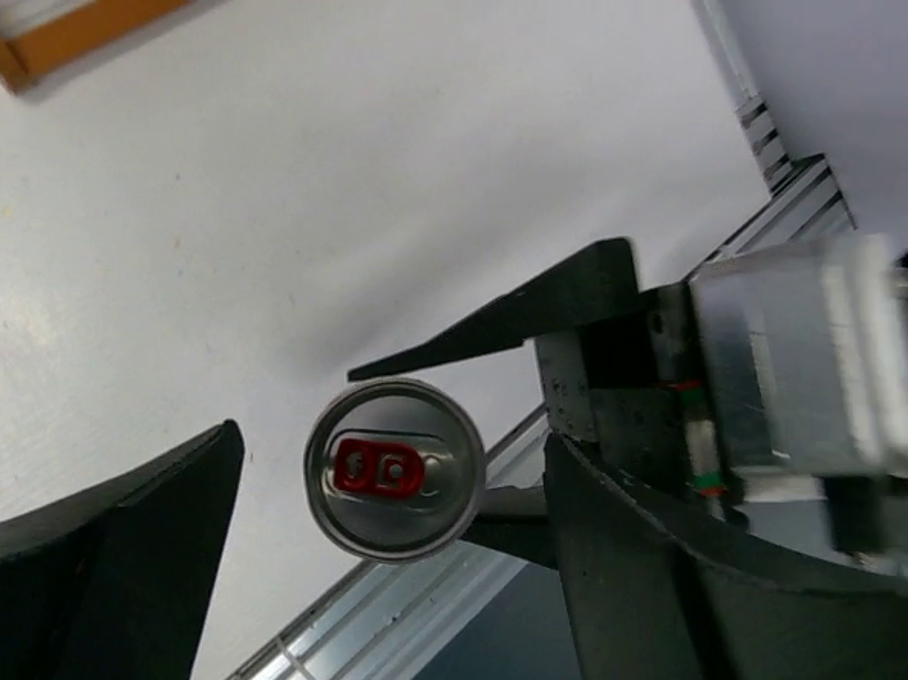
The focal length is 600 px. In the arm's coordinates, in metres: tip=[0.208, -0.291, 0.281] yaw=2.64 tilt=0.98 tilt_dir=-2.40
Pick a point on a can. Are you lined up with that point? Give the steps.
Can: at (395, 458)
Spot straight below the gripper: (363, 435)
Gap right in the image: about 0.009 m
Gap up in the image: about -0.006 m
Image right, in the arm's axes = (cos(yaw), sin(yaw)) = (cos(2.64), sin(2.64)) = (-0.877, 0.481)
Image up, in the arm's axes = (-sin(yaw), cos(yaw)) = (-0.481, -0.877)
Move = gap right * image right + gap up * image up = 0.009 * (-0.877, 0.481) + (-0.006) * (-0.481, -0.877) = (-0.005, 0.010) m
Goal = tip + move = (0.208, -0.291) + (-0.005, 0.010) = (0.203, -0.281) m
Length of the move = sqrt((-0.005)^2 + 0.010^2) = 0.011 m
Lined up (within 0.02 m)? 0.011 < 0.02, so yes
